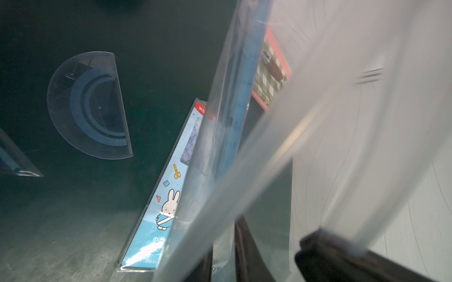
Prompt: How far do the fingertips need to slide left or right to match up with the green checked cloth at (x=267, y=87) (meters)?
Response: right by 0.124 m

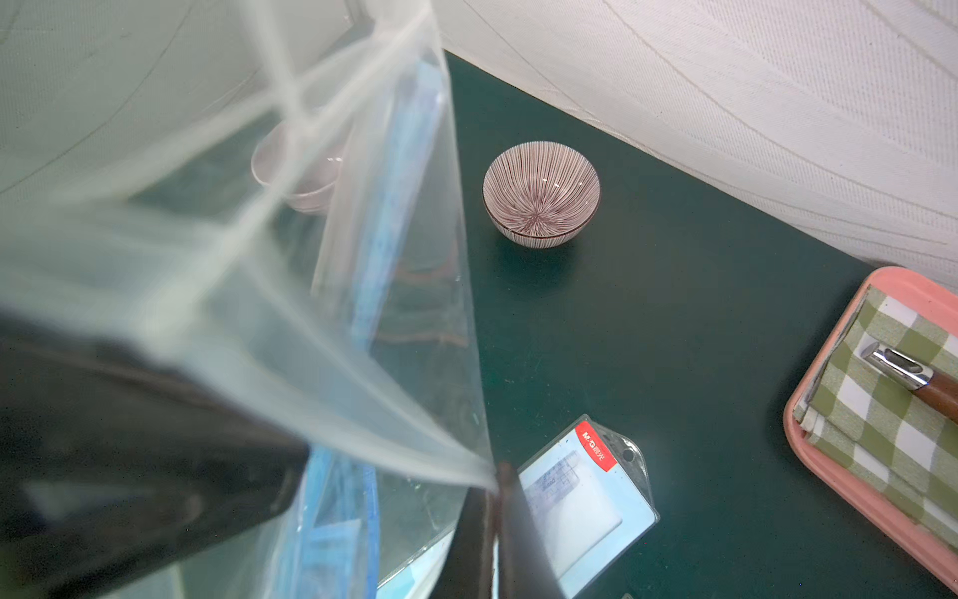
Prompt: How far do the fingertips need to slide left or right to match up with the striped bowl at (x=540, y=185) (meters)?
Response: right by 0.052 m

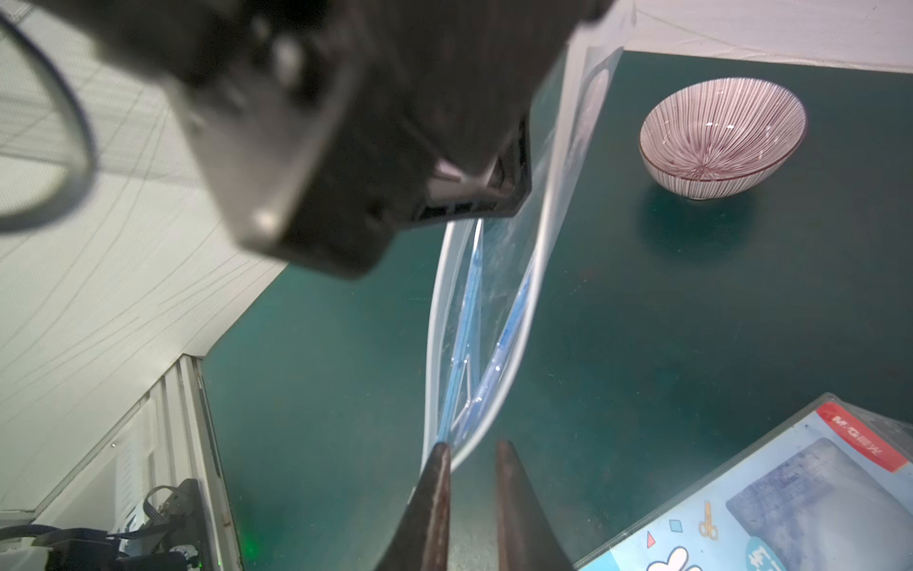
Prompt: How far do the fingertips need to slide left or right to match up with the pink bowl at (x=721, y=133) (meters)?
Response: right by 0.242 m

